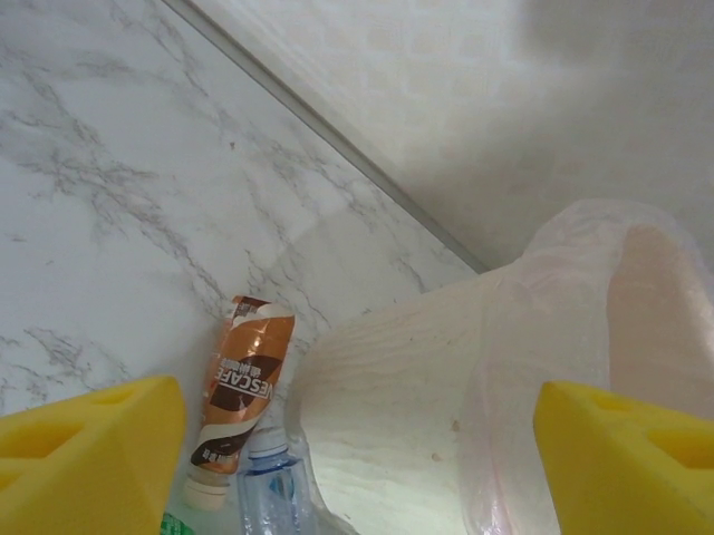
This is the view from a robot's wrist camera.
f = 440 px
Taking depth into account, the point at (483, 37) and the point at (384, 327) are 289 mm apart.
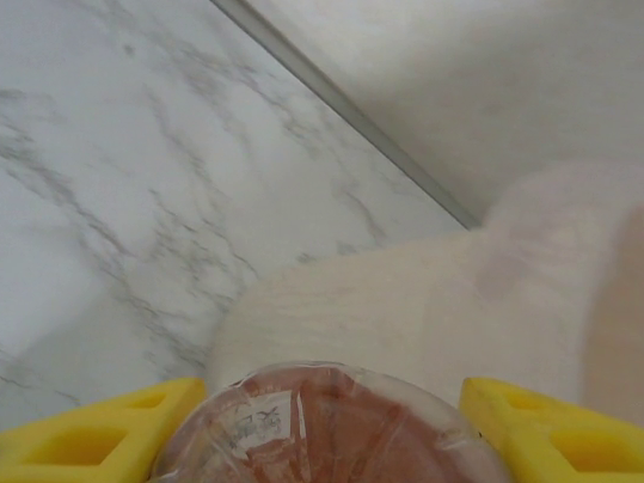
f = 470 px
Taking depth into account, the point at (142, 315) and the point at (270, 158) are 187 mm apart.
